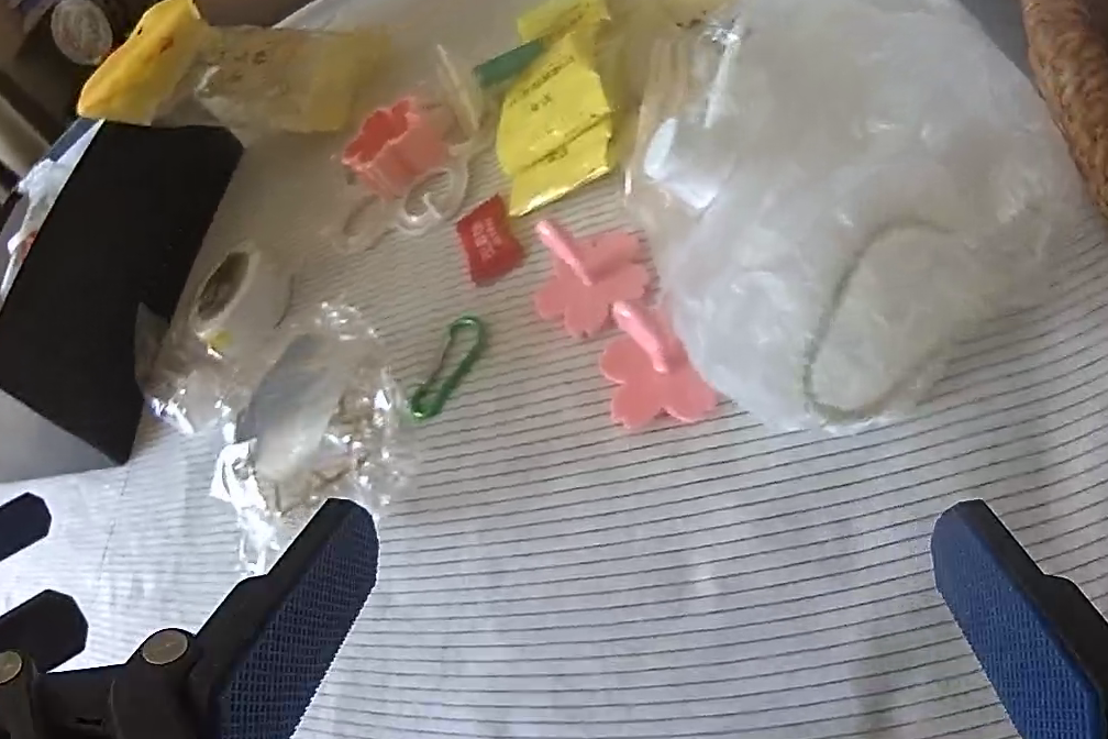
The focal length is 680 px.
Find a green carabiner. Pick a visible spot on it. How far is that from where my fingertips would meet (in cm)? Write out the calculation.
Where the fingertips would meet: at (661, 486), depth ≈ 12.9 cm
Green carabiner: at (429, 398), depth ≈ 25.0 cm
Forward = object depth - fingertip depth = 25.0 - 12.9 = 12.1 cm
Right of the fingertips ≈ -8.9 cm
Down from the fingertips ≈ 0.2 cm
Straight-line distance = √(forward² + right² + down²) = √(12.1² + (-8.9)² + 0.2²) = 15.0 cm
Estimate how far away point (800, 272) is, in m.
0.141
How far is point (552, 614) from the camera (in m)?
0.186
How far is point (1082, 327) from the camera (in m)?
0.171
